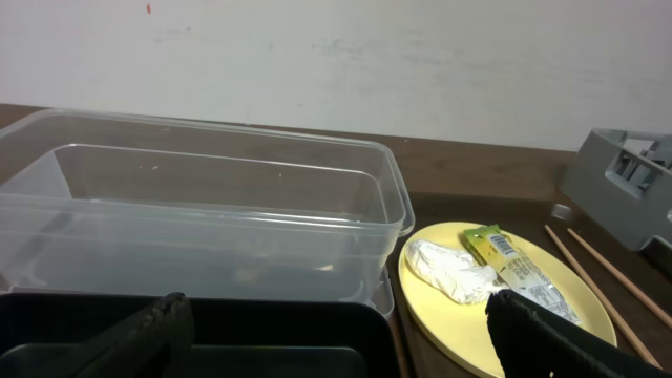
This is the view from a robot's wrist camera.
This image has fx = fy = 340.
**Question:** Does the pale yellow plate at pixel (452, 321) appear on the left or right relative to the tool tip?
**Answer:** From what I can see, right.

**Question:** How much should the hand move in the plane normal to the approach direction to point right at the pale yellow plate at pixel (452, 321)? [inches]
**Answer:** Aligning the claw with the pale yellow plate at pixel (452, 321) in the end effector's frame takes 3.8 inches to the right and 6.1 inches down.

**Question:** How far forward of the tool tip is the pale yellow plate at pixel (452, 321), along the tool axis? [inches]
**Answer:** The pale yellow plate at pixel (452, 321) is 5.5 inches ahead.

